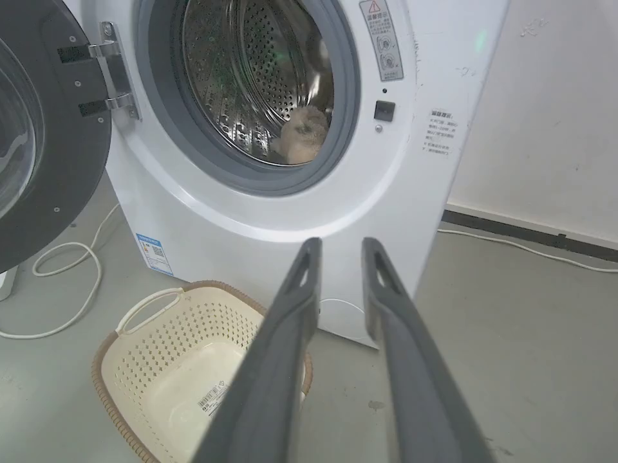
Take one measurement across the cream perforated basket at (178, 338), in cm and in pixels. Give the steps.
Real size ≈ 26.1 cm
Edge pixels: (126, 440), (208, 281)
Apparent size = sqrt((208 - 126)^2 + (440 - 281)^2) = 179 px
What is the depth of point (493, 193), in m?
0.926
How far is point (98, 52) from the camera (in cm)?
43.7
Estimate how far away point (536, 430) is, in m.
0.550
